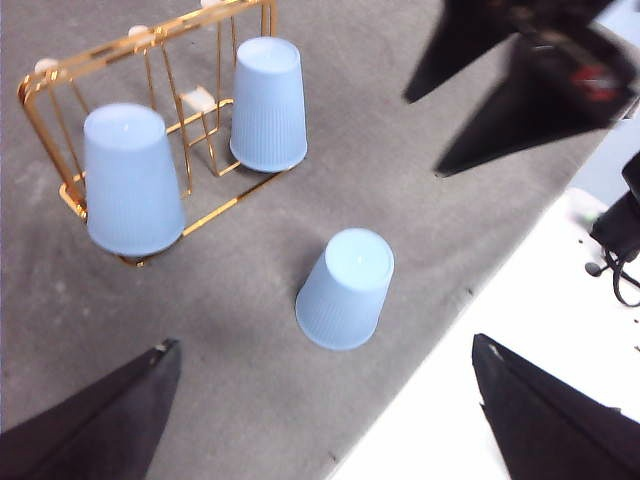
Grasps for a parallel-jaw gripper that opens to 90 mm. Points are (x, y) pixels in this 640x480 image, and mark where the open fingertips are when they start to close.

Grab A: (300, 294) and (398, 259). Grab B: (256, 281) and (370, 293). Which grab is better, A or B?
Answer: A

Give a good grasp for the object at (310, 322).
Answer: [[306, 261], [395, 301]]

